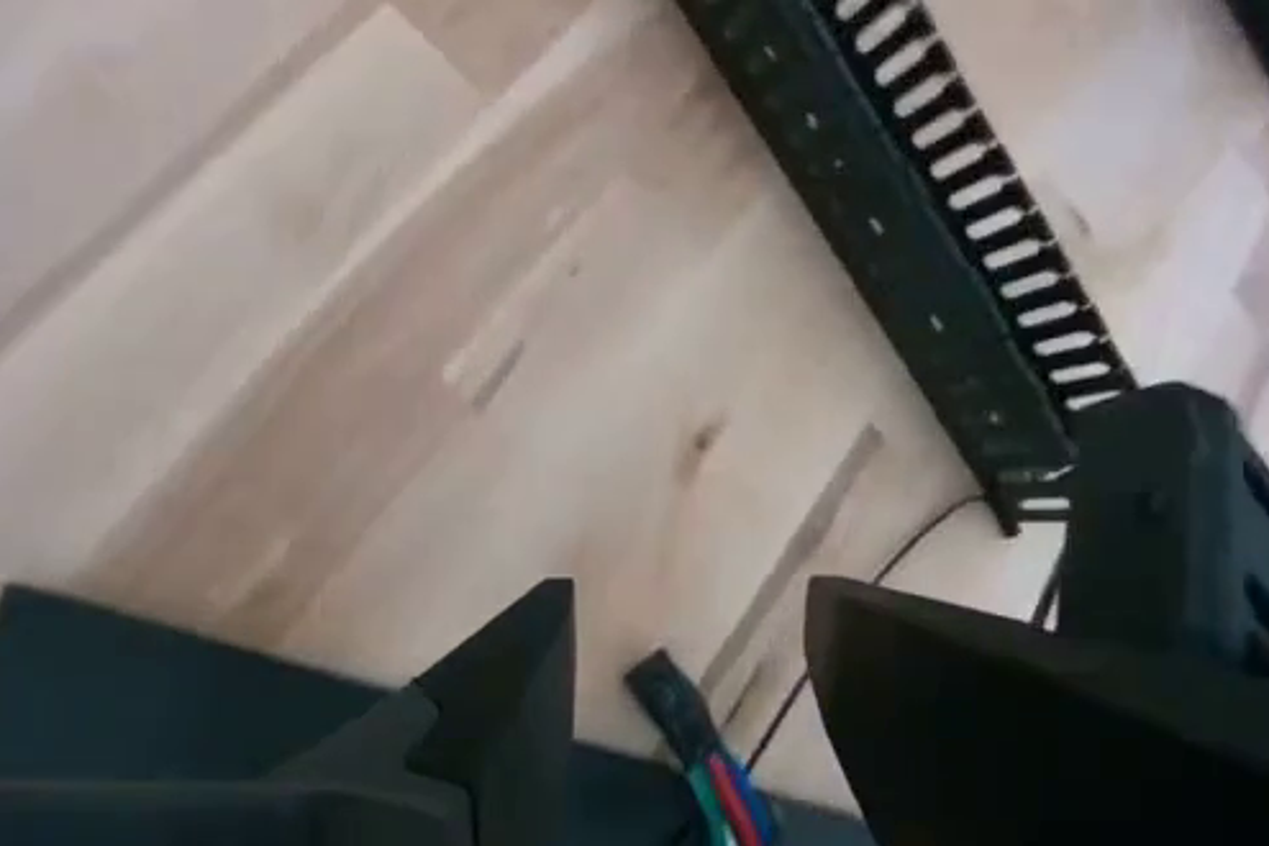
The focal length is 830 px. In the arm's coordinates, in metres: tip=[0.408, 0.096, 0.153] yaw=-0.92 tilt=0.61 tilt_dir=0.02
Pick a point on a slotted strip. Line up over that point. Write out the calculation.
Slotted strip: at (916, 206)
Where the gripper would land: (449, 582)
Error right in the image: about 0.155 m
Error up in the image: about 0.132 m
Image right, in the arm's axes = (cos(yaw), sin(yaw)) = (cos(-0.92), sin(-0.92)) = (0.606, -0.796)
Image up, in the arm's axes = (-sin(yaw), cos(yaw)) = (0.796, 0.606)
Move = error right * image right + error up * image up = 0.155 * (0.606, -0.796) + 0.132 * (0.796, 0.606) = (0.199, -0.043) m
Goal = tip + move = (0.408, 0.096) + (0.199, -0.043) = (0.607, 0.053) m
Distance to move = sqrt(0.199^2 + (-0.043)^2) = 0.204 m
Lined up before moving (within 0.02 m)? 0.204 >= 0.02, so no
